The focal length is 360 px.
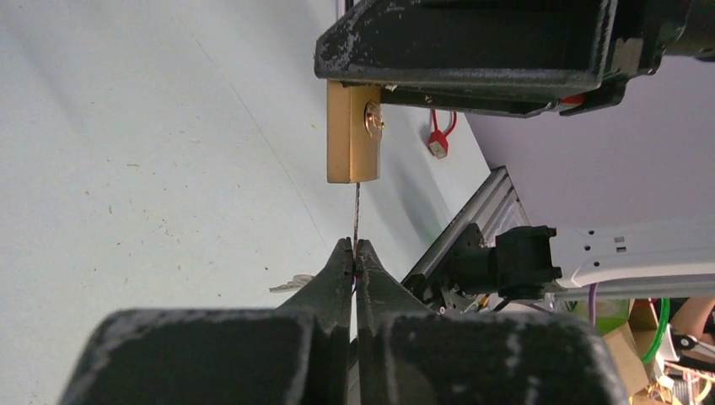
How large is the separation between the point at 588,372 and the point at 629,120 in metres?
0.710

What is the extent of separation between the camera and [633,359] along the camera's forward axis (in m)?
0.716

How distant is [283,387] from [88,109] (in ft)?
1.006

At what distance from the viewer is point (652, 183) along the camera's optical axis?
0.607m

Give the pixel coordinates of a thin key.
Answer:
[357, 211]

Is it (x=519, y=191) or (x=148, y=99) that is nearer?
(x=148, y=99)

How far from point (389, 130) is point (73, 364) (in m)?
0.407

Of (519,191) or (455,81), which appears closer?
(455,81)

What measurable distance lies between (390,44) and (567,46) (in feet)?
0.157

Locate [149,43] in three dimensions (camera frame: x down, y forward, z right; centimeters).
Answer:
(-13.3, 29.9, -17.5)

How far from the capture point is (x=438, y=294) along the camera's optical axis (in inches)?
18.66

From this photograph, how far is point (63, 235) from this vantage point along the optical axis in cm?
23.2

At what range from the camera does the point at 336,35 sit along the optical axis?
11.4 cm

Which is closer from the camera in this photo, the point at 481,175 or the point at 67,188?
the point at 67,188

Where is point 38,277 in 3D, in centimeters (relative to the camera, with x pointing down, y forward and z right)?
(4.5, 22.0, -19.7)

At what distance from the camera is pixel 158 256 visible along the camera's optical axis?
268 mm

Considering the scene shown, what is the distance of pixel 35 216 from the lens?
0.738 feet

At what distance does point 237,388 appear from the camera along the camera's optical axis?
3.0 centimetres
